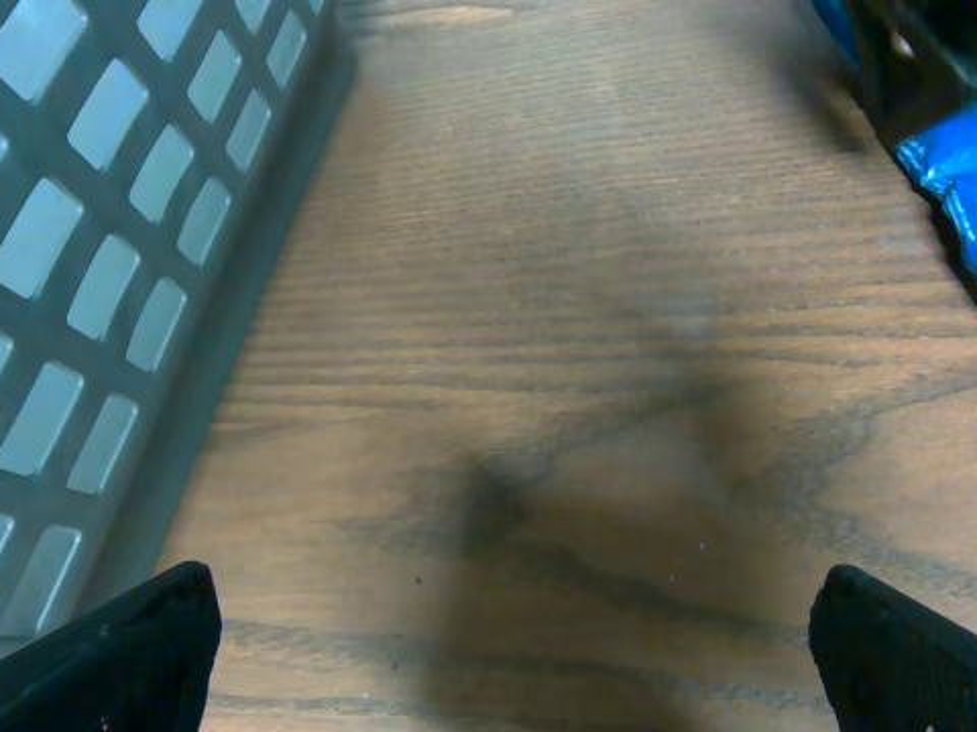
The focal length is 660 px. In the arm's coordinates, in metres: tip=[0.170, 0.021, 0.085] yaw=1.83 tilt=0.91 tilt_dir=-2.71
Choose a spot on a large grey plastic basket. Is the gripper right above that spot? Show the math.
Large grey plastic basket: pixel (82, 125)
Spot straight below the gripper: (581, 635)
Offset right in the picture ~ -0.097 m
Offset up in the picture ~ 0.103 m
Picture right, in the arm's axes = (cos(yaw), sin(yaw)) = (cos(1.83), sin(1.83)) = (-0.256, 0.967)
Picture up, in the arm's axes = (-sin(yaw), cos(yaw)) = (-0.967, -0.256)
Move = offset right * picture right + offset up * picture up = -0.097 * (-0.256, 0.967) + 0.103 * (-0.967, -0.256) = (-0.075, -0.120) m
New position = tip + move = (0.170, 0.021) + (-0.075, -0.120) = (0.095, -0.099) m
Length of the move = sqrt((-0.075)**2 + (-0.120)**2) = 0.142 m
Lined up (within 0.02 m)? 0.142 >= 0.02, so no
